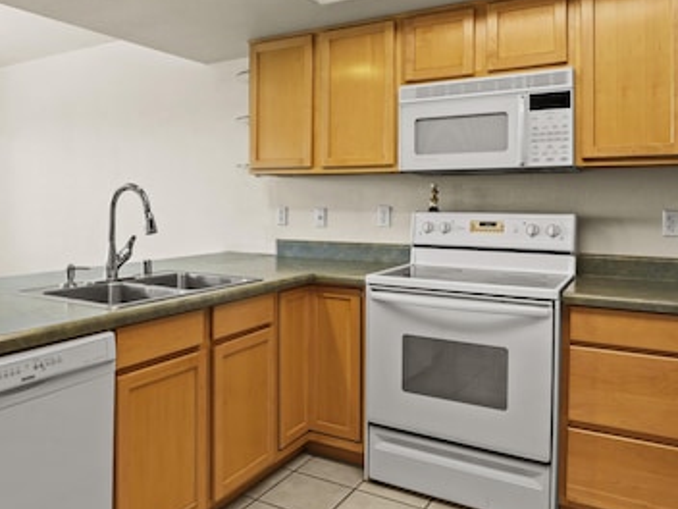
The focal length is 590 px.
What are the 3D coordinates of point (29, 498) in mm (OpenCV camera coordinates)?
(-809, 633, 1524)

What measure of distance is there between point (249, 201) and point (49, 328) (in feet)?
7.12

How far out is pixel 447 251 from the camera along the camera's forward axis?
2942 mm

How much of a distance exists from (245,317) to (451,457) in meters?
1.01

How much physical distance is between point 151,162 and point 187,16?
1.47 meters

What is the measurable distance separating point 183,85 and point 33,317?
2537 mm

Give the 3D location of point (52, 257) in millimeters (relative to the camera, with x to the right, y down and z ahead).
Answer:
(-2315, 24, 4563)

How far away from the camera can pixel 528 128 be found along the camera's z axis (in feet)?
8.35

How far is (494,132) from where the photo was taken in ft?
8.57

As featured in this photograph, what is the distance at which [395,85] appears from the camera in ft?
9.33

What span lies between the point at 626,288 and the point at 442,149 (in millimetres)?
929

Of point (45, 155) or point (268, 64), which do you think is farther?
point (45, 155)

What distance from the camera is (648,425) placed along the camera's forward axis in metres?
2.26

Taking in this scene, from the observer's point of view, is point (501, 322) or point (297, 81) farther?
point (297, 81)

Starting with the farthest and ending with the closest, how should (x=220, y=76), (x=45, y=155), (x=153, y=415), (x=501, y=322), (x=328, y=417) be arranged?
(x=45, y=155) → (x=220, y=76) → (x=328, y=417) → (x=501, y=322) → (x=153, y=415)

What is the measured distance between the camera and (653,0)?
7.69ft

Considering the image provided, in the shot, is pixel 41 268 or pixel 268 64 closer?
pixel 268 64

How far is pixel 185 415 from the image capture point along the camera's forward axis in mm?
2106

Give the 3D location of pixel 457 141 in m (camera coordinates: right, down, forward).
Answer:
(0.53, -0.52, 2.69)

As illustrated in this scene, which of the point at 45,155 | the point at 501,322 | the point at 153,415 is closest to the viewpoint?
the point at 153,415

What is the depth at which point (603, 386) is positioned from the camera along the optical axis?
7.56 feet

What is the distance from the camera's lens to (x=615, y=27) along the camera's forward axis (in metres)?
2.41

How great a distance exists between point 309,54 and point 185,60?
3.71 feet
